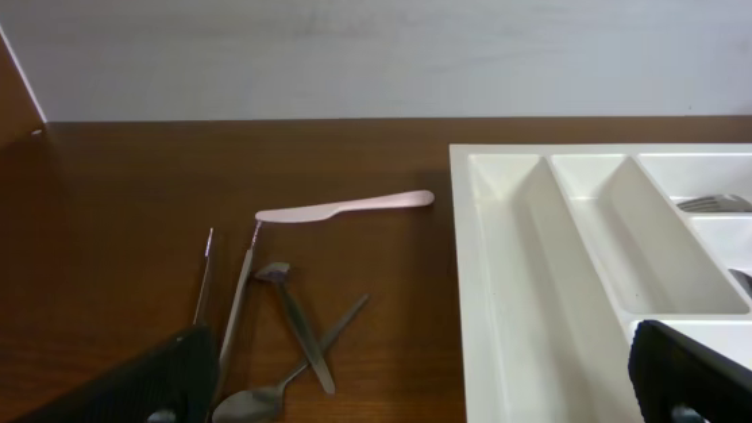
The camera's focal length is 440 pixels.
To push the spoon at (250, 408) away from the metal fork at (705, 203), which side of the spoon at (250, 408) does my hand go on, right or left, from the camera's view?
right
Of the statements the metal fork at (705, 203) is nearer or the spoon at (250, 408) is nearer, regarding closeness to the lens, which one holds?
the spoon is nearer
Does moving the metal fork at (705, 203) a short way to the right in the image take it farther from the spoon at (250, 408)?
yes
Suppose the wrist-camera picture is spun 180 degrees. Of the spoon at (250, 408) or the metal fork at (705, 203), which ends up closer to the image's top?
the spoon
Rejecting the object shown lower in the frame, which of the metal fork at (705, 203) or the spoon at (250, 408) would be chosen?
the metal fork
Sorting items by how far they are from the camera, closest first, does the spoon at (250, 408) come after the metal fork at (705, 203)?
no
